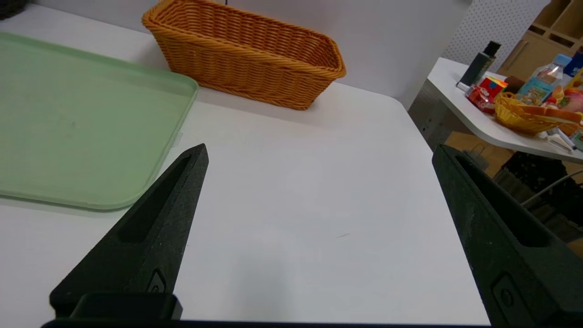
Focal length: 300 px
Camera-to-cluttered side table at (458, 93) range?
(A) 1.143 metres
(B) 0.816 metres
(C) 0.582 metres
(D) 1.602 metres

(B)

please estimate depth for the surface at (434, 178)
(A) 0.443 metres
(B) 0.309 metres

(A)

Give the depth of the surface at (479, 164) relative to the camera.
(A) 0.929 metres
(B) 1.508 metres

(B)

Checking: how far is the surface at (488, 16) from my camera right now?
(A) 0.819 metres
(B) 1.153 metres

(B)

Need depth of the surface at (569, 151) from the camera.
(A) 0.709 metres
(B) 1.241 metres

(A)

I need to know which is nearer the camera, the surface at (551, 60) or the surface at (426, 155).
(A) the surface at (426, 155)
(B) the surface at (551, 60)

(A)

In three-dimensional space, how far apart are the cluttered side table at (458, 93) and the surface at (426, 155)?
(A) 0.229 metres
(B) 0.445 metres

(B)

